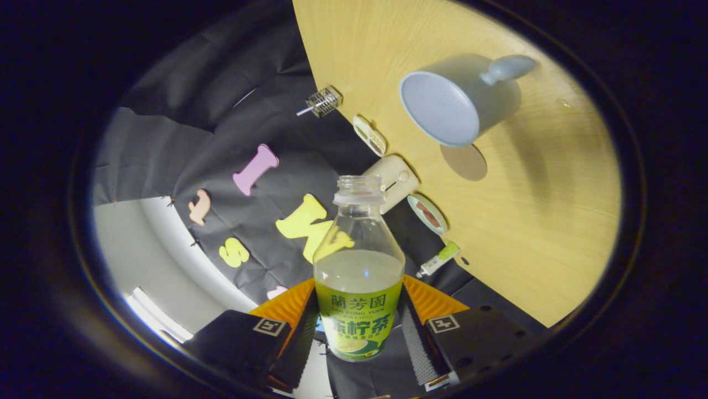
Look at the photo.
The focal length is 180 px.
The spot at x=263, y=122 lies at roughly 72.5 centimetres from the camera.
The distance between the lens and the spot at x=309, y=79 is 66.1 centimetres.
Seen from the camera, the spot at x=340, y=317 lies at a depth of 9.6 centimetres.
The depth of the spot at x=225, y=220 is 86.7 centimetres.
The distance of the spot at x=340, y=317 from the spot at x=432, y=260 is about 60.6 centimetres.
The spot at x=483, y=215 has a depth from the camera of 33.2 centimetres.
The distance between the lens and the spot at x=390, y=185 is 49.1 centimetres.
